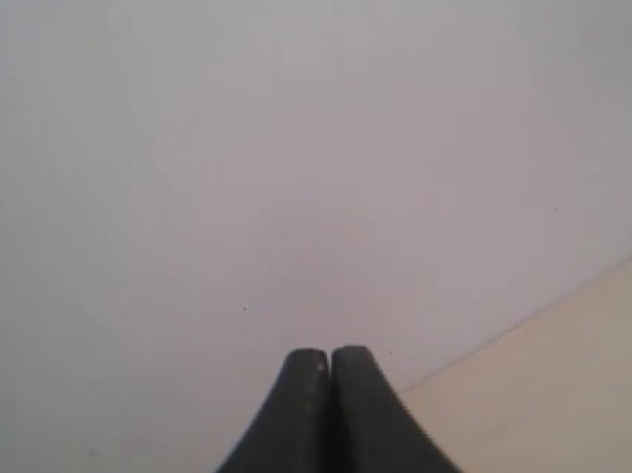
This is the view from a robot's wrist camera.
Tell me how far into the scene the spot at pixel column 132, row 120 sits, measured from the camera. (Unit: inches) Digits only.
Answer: 23.5
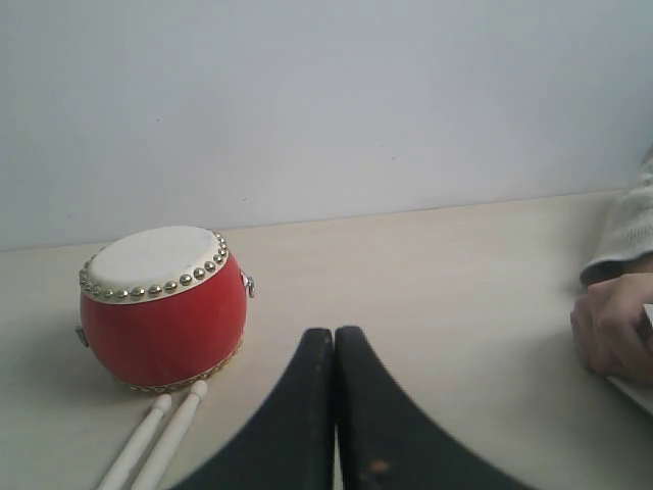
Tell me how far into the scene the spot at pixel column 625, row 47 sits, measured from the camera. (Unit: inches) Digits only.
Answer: 23.3
